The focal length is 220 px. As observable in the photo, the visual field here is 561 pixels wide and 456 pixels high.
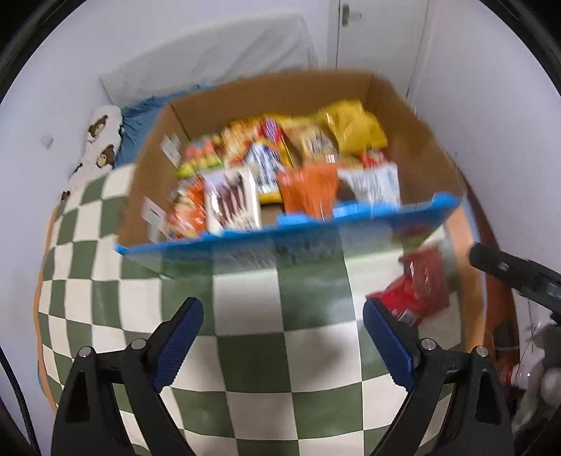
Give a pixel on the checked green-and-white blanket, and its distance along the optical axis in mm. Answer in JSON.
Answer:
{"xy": [309, 365], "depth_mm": 197}

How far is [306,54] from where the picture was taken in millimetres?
1067

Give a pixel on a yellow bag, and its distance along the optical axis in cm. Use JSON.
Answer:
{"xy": [351, 126], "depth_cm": 23.7}

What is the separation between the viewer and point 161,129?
241mm

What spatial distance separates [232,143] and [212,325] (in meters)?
0.24

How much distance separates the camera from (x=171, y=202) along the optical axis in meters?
0.26

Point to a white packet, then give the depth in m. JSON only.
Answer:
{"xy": [373, 184], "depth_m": 0.219}

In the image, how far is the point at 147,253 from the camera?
161 mm

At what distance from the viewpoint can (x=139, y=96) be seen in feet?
3.43

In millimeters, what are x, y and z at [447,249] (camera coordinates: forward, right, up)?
(219, 215, -16)

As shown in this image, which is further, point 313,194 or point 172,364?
point 313,194

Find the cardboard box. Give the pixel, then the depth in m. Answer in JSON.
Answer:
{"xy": [431, 140], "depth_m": 0.176}

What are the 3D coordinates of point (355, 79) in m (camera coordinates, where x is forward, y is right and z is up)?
(0.244, 0.110, 0.237)

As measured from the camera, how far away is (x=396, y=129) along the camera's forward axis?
23.6cm

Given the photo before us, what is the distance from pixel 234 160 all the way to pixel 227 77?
4.467 ft

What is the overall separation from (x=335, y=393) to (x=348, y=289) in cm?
11.9

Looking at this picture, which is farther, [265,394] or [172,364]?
[265,394]

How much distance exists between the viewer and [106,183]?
29.4 centimetres

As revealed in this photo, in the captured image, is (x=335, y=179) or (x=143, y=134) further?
(x=143, y=134)

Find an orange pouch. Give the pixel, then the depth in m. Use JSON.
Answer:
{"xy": [309, 191], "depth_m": 0.229}

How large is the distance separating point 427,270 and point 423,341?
0.615 ft

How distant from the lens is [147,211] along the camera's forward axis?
0.21 metres
